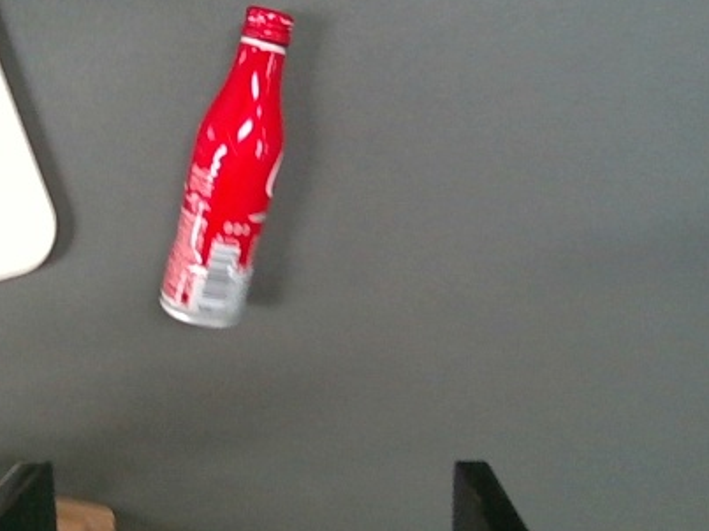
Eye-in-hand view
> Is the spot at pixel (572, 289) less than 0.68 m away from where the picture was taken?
yes
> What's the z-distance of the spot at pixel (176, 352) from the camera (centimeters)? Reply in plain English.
The distance from the camera to the spot at pixel (176, 352) is 45.7 cm.
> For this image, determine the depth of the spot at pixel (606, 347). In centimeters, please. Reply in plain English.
The spot at pixel (606, 347) lies at roughly 46.7 cm from the camera.
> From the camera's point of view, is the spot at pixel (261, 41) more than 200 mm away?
yes
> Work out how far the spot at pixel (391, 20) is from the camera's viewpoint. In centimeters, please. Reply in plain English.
The spot at pixel (391, 20) sits 40.5 cm from the camera.
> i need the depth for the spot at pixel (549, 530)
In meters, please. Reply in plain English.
The spot at pixel (549, 530) sits 0.504 m from the camera.
